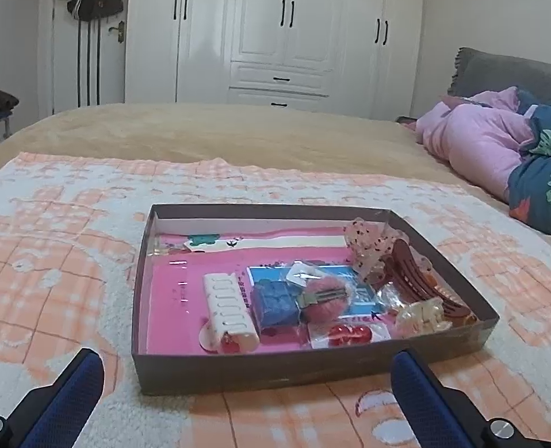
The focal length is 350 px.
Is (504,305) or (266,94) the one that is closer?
(504,305)

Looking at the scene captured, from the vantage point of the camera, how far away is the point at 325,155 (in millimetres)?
870

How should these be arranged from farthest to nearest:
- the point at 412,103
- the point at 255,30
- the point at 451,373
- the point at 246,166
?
the point at 412,103 > the point at 255,30 > the point at 246,166 > the point at 451,373

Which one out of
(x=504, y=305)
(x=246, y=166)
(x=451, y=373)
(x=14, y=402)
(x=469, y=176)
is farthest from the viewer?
(x=469, y=176)

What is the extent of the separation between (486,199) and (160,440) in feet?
2.822

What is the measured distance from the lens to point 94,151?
0.690 metres

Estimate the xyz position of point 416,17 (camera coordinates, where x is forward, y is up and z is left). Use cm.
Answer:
(251.9, 179.9, -124.5)

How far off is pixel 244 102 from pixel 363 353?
2626 mm

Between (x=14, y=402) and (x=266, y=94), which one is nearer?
(x=14, y=402)

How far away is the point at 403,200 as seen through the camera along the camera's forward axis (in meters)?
0.612

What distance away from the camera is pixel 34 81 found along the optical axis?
251.5 cm

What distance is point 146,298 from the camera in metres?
0.268

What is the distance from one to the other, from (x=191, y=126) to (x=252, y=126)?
7.98 inches

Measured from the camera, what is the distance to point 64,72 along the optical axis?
2.633m

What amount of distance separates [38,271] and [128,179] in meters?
0.278

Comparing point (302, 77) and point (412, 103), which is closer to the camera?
point (302, 77)

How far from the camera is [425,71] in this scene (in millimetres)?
2618

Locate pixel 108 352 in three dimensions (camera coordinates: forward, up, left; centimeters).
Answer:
(22.4, -9.2, 12.0)

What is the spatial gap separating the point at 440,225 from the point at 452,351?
304 millimetres

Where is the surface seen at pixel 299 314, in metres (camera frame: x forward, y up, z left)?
(0.268, -0.070, -0.019)

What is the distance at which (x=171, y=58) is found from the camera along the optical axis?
2371mm

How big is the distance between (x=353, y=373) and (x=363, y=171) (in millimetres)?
595

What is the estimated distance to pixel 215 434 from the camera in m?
0.178
